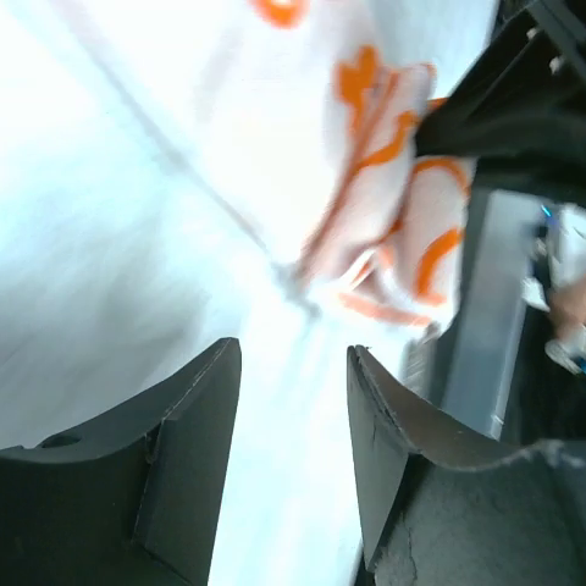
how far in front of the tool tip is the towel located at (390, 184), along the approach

3.6 in or so.

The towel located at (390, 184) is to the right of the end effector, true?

yes

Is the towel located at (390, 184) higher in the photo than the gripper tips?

Yes.

